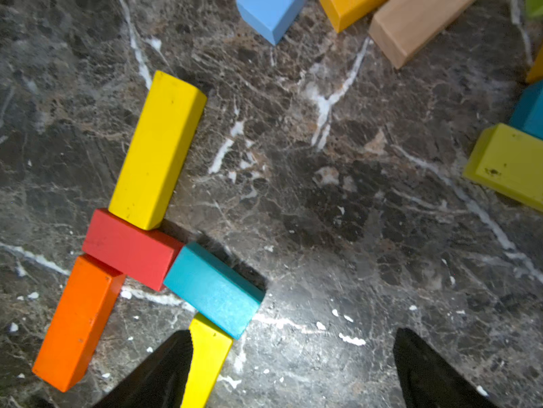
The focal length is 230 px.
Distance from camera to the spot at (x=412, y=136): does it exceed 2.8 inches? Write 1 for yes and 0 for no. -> 1
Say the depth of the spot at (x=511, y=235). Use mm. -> Roughly 129 millimetres
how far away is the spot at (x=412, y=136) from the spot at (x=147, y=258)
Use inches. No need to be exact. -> Roughly 7 inches
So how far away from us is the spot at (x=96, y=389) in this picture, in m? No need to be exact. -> Roughly 0.18 metres
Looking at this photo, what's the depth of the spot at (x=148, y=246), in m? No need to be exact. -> Roughly 0.15 metres
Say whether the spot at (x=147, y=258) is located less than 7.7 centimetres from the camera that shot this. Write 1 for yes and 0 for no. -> 0
